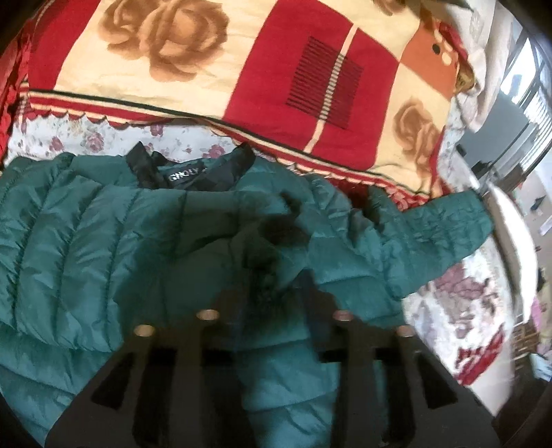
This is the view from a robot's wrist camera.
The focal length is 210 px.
[request] If you measured straight from the spot at [175, 127] to the spot at [238, 69] with a ruler, what would you get? In centimetres, please.
[reply] 11.3
[request] The spot at [244, 121] — depth? In centimetres, please.
[reply] 25.0
[request] How far does the spot at [302, 81] lie from the point of view of this shot? In centimetres, please.
[reply] 25.9
[request] Which one is closer up, the spot at [238, 69] or the spot at [318, 69]?
[reply] spot at [238, 69]
[request] dist the spot at [318, 69] to the spot at [274, 95]? In centimetres, please.
[reply] 9.3
[request] Find the distance between the spot at [152, 65] and the camera. In centimetres, please.
[reply] 17.8
[request] What's the camera depth reading for the spot at [274, 95]? In centimetres, please.
[reply] 25.4
[request] Is the spot at [175, 127] more distant from the camera than 20 cm? (yes/no)
[reply] Yes
